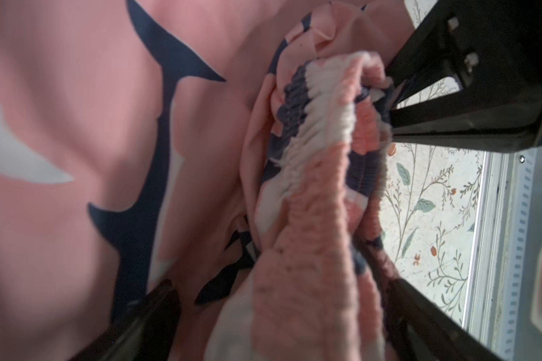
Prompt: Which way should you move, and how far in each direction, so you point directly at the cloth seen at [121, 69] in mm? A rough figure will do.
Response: 65 mm to the left and 81 mm up

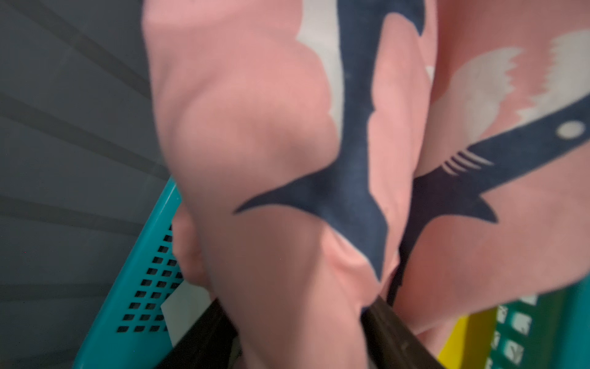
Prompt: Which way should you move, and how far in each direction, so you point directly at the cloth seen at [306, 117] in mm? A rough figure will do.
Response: 3 mm to the right and 78 mm up

